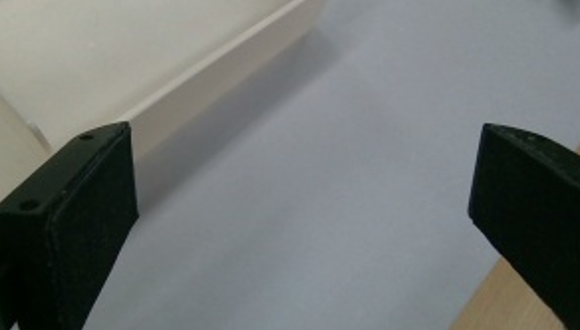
The additional distance from the camera to point (x=382, y=30), beyond point (x=366, y=223), is 0.055 m.
Relative to the camera, point (x=505, y=120) sits at a depth of 0.244 m.
Seen from the camera, point (x=30, y=305) lies at a depth of 0.067 m.
Comparing point (x=243, y=191) with point (x=82, y=229), the nearer to the camera is point (x=82, y=229).
